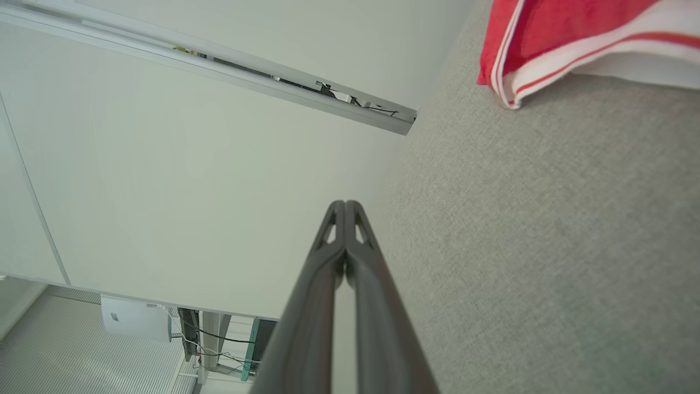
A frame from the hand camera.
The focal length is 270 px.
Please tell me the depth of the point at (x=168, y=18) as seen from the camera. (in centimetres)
Looks like 55.6 centimeters.
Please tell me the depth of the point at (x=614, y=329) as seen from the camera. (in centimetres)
Looks like 10.5 centimeters.
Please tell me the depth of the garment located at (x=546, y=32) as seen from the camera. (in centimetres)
Looks like 14.1 centimeters.
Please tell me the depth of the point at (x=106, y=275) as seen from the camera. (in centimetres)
Looks like 107.9 centimeters.
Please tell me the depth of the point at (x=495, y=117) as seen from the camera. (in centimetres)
Looks like 20.3 centimeters.
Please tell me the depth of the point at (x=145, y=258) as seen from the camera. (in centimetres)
Looks like 101.2 centimeters.
